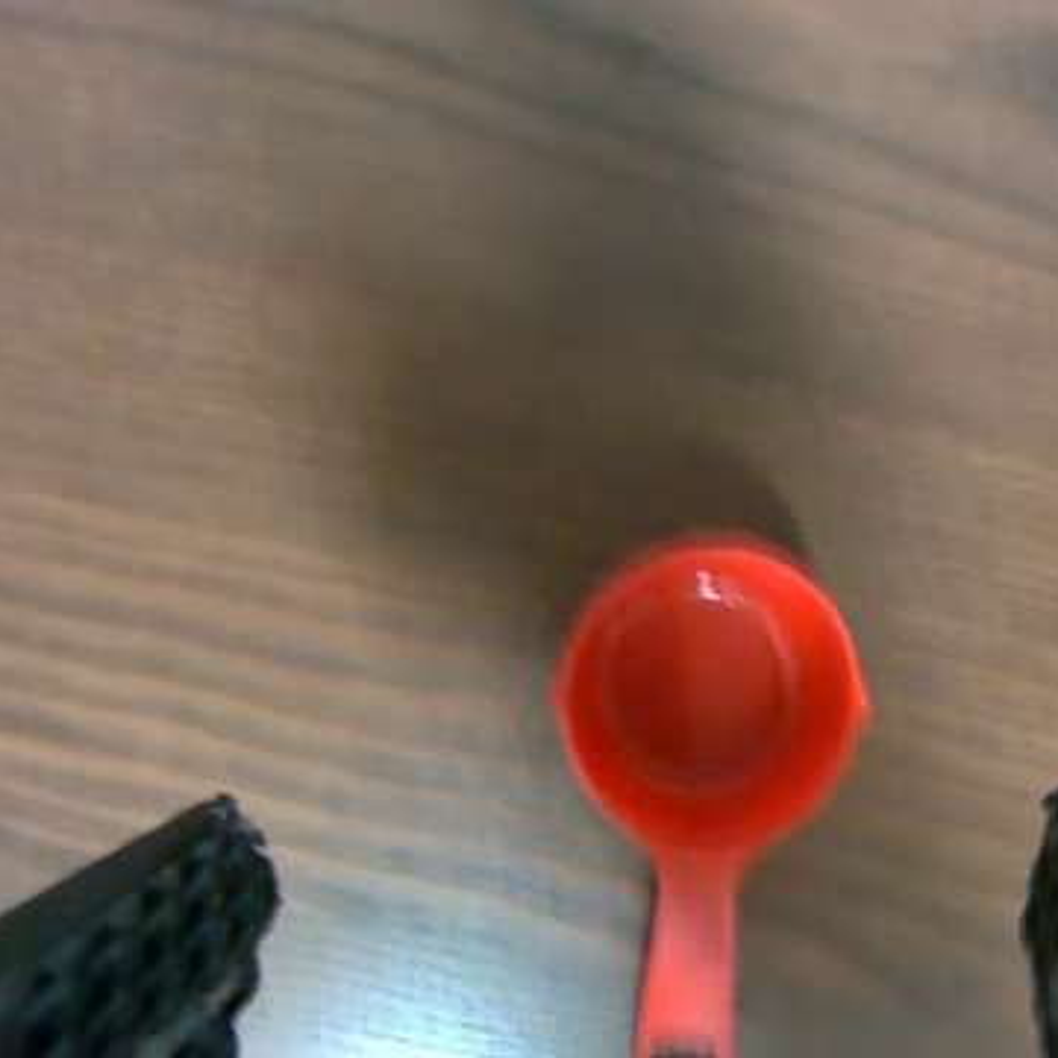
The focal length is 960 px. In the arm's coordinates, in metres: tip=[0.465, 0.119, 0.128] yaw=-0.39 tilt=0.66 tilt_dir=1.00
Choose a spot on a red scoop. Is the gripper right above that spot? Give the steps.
Red scoop: at (712, 692)
Going straight down, the gripper lands at: (581, 787)
Offset right in the image ≈ 0.031 m
Offset up in the image ≈ 0.020 m
Image right, in the arm's axes = (cos(yaw), sin(yaw)) = (cos(-0.39), sin(-0.39)) = (0.925, -0.380)
Image up, in the arm's axes = (-sin(yaw), cos(yaw)) = (0.380, 0.925)
Move = offset right × image right + offset up × image up = 0.031 × (0.925, -0.380) + 0.020 × (0.380, 0.925) = (0.036, 0.007) m
Target = tip + move = (0.465, 0.119) + (0.036, 0.007) = (0.501, 0.126) m
Distance to move = √(0.036² + 0.007²) = 0.037 m
Lined up (within 0.02 m)? 0.037 ≥ 0.02, so no
